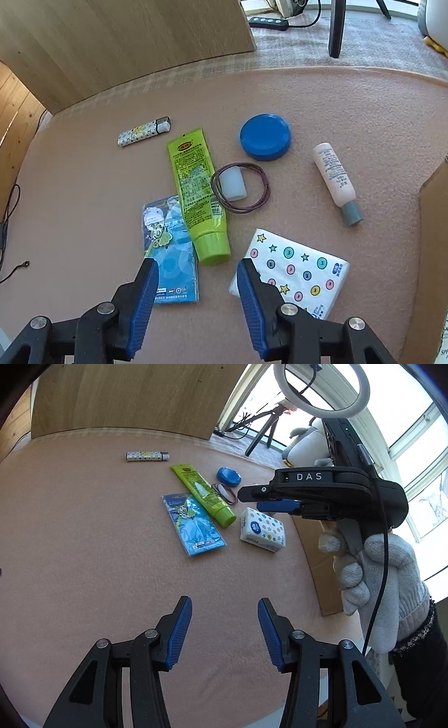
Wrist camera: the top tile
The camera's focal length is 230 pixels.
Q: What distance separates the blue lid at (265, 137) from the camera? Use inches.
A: It's 8.6 in away.
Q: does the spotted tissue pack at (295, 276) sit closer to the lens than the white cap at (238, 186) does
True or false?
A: true
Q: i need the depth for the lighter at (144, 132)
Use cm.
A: Close to 28.7 cm.
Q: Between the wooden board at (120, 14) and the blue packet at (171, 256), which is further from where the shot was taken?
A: I think the wooden board.
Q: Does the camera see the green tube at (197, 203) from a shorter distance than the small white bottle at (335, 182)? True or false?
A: false
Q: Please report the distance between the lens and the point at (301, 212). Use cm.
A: 19.1 cm or so.
